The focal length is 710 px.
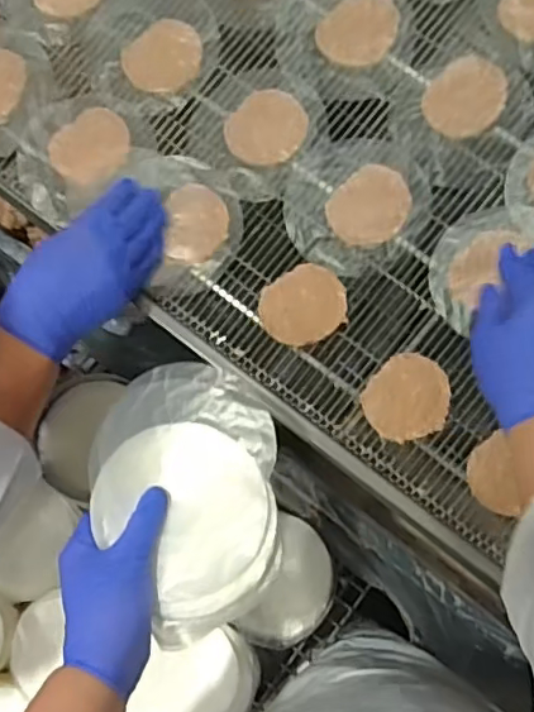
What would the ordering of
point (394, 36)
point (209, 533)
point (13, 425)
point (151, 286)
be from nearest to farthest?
1. point (209, 533)
2. point (13, 425)
3. point (151, 286)
4. point (394, 36)

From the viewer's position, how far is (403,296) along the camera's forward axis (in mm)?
619

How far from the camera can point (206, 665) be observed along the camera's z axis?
0.809 m

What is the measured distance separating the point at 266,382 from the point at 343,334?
76 millimetres

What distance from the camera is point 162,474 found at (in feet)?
1.604

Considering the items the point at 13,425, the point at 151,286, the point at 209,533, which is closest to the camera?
the point at 209,533

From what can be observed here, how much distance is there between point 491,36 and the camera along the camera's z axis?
2.232 ft

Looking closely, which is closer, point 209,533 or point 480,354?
point 209,533

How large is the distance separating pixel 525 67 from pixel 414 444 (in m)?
0.345

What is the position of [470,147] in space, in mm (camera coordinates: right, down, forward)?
(172, -174, 657)

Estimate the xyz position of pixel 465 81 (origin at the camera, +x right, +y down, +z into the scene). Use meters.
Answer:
(0.169, -0.232, 0.671)

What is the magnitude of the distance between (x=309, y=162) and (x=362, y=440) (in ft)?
0.806

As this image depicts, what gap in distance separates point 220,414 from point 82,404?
334 millimetres

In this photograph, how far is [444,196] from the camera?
64.3cm

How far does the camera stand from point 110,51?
2.205ft

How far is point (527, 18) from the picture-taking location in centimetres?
68.7

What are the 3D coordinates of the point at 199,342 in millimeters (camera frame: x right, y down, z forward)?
(-59, -10, 607)

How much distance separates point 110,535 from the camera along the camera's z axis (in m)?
0.472

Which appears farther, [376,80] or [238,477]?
[376,80]

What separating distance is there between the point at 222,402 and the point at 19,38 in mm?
408

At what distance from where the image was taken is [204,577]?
451 millimetres

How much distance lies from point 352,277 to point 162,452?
23.4cm

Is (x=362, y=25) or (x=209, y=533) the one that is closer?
(x=209, y=533)
